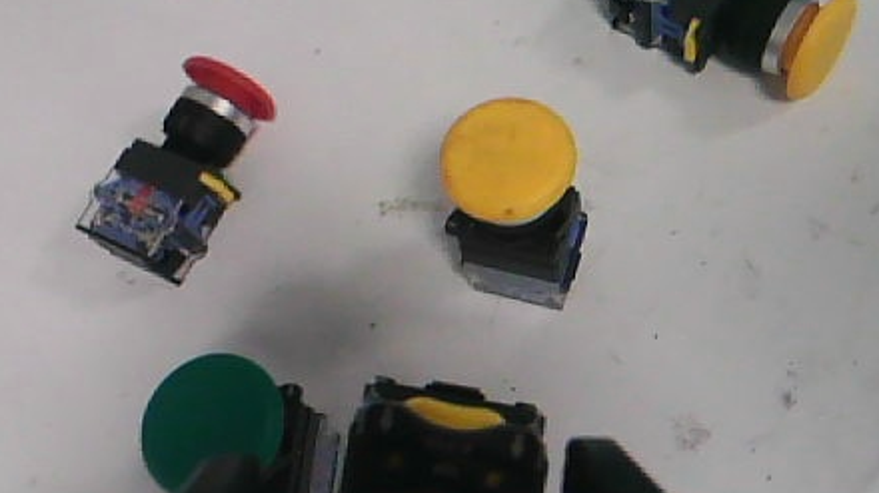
If someone pokes the right side of the yellow button seen at x=508, y=154 from the camera's perspective, does it slide farther or closer with respect to the green button seen at x=220, y=404?
Answer:
closer
From the camera's view, which of the two is not the rightmost: the yellow button seen at x=508, y=154 or the green button seen at x=220, y=404?
Answer:
the green button
